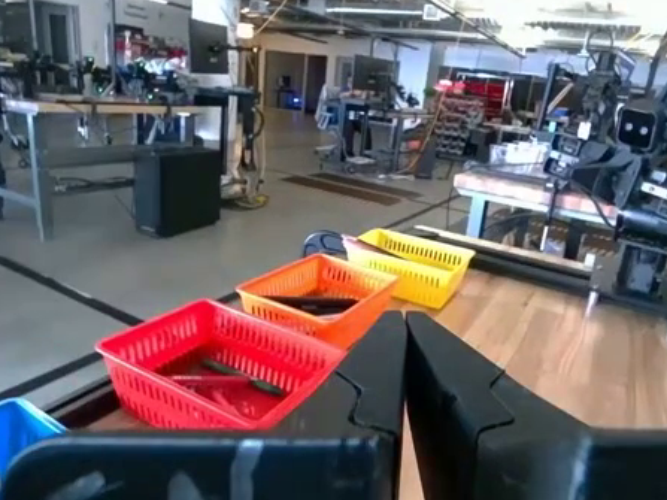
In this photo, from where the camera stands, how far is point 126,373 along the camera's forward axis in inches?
13.91

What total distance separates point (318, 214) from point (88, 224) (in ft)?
5.970

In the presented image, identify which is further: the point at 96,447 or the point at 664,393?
the point at 664,393

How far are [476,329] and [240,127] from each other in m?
4.389

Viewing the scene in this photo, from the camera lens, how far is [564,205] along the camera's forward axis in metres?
1.586

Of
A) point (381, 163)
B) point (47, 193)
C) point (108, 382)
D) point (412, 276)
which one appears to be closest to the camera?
point (108, 382)

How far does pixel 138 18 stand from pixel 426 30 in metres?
2.773

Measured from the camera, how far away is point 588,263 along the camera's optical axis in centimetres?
81.1

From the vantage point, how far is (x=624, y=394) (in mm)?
452

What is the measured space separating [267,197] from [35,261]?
2.245 metres

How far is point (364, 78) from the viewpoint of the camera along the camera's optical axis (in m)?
5.225

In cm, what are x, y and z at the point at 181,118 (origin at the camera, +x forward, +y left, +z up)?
(398.1, 121.9, 105.8)

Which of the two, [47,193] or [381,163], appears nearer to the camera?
[47,193]

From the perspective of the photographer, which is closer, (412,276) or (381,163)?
(412,276)

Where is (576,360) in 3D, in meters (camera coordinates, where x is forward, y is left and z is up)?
(0.513, -0.268, -0.122)

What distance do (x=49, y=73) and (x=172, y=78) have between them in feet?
2.859

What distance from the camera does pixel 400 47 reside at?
5.110 metres

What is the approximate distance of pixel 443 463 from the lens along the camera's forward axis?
2.85 inches

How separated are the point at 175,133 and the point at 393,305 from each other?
3.792 meters

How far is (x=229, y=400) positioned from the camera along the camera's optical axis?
393 millimetres

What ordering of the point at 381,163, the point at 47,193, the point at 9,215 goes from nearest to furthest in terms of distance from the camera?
1. the point at 47,193
2. the point at 9,215
3. the point at 381,163

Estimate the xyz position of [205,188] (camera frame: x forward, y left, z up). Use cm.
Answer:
(365.9, 94.5, 45.4)

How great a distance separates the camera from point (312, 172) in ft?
19.286
